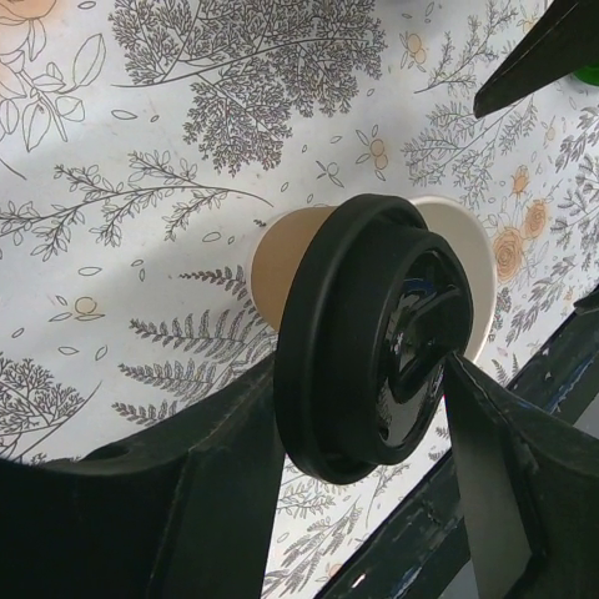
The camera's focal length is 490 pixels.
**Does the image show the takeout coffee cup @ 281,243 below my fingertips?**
No.

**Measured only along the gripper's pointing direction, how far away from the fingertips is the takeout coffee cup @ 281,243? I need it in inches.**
Roughly 2.8 in ahead of the tips.

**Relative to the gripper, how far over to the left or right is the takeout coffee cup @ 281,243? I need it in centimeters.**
Estimate: 3.8 cm to the left.

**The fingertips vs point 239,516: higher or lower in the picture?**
In the picture, the fingertips appear higher than point 239,516.

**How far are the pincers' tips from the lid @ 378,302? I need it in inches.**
roughly 1.5 in

